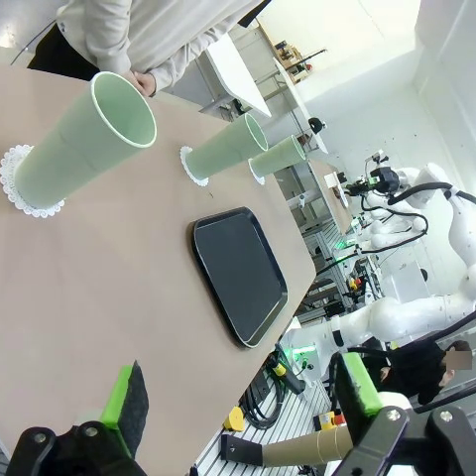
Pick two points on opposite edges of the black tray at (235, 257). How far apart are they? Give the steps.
Physical span ≈ 26.6 cm
Edges: (216, 215), (267, 329)
Span in the image = sqrt((267 - 216)^2 + (329 - 215)^2) = 125 px
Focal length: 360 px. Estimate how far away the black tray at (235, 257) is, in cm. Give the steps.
Depth = focal length * physical span / span in the image = 360 * 26.6 / 125 = 76.6 cm
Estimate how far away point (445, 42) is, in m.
2.644
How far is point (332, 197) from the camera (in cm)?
269.9
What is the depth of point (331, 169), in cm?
323.1
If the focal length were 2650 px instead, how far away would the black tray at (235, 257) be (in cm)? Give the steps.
Depth = focal length * physical span / span in the image = 2650 * 26.6 / 125 = 563.9 cm
